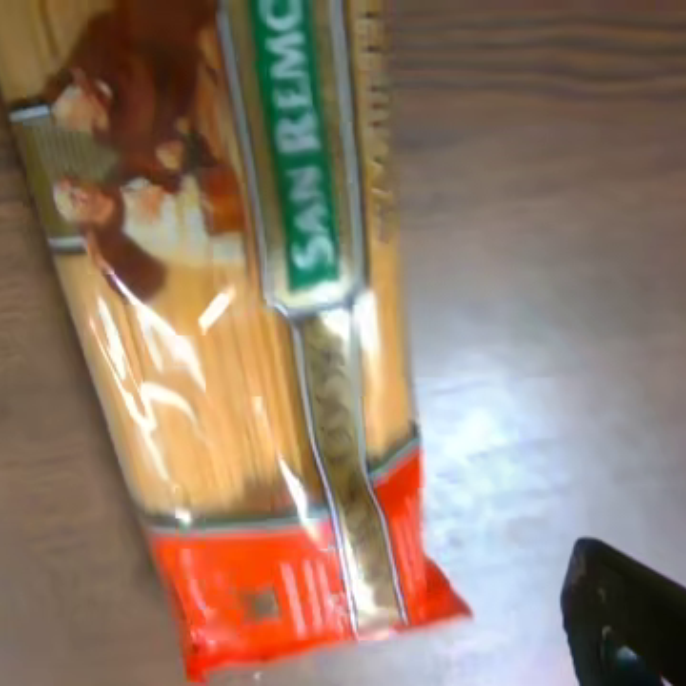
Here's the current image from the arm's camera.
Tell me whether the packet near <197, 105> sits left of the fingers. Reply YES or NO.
YES

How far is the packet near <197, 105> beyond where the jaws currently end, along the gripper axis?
2.2 inches

